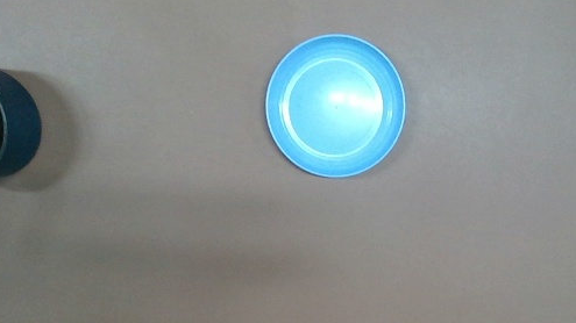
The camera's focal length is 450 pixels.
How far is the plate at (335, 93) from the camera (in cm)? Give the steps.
Actual size: about 20.1 cm
Edges: (335, 34), (335, 177)
Size in the image = 177 - 34 = 143 px
Distance = focal length * actual size / size in the image = 450 * 20.1 / 143 = 63.3 cm
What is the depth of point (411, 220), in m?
0.697
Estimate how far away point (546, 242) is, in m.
0.708
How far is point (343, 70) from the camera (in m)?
0.646
